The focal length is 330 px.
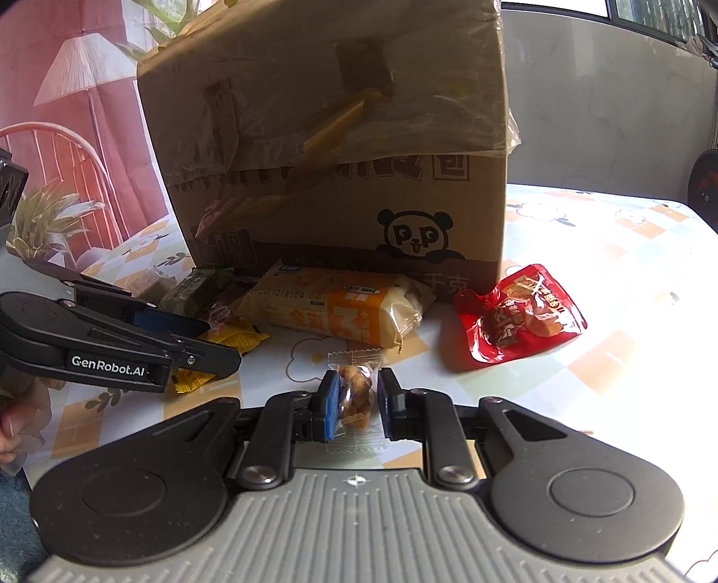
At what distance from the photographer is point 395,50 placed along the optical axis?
0.14m

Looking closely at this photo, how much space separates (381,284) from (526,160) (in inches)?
57.11

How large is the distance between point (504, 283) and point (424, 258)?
2.13 inches

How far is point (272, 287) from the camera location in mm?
217

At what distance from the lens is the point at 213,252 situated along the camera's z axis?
0.972ft

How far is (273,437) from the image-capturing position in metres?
0.07

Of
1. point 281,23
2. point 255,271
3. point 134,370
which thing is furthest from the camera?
point 255,271

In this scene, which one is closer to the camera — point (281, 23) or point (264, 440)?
point (264, 440)

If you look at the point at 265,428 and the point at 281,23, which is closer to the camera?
the point at 265,428

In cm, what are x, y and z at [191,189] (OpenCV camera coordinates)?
(-14.5, -9.4, 26.0)

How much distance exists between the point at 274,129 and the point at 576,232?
28.4 cm

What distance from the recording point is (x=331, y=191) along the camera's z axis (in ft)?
0.68

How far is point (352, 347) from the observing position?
200 millimetres

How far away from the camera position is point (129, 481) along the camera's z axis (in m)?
0.04

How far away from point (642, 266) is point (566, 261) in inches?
3.13

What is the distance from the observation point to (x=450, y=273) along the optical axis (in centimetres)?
20.6

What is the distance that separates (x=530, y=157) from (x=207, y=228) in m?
1.51

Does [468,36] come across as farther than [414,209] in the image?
No

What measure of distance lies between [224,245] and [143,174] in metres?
0.45

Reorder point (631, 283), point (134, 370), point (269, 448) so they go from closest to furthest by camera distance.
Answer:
point (269, 448), point (134, 370), point (631, 283)

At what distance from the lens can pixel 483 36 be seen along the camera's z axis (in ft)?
0.38

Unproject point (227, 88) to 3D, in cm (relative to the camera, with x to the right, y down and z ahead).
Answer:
(-8.7, -14.2, 18.4)

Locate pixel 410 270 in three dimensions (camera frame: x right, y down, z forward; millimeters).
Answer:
(35, -17, 217)
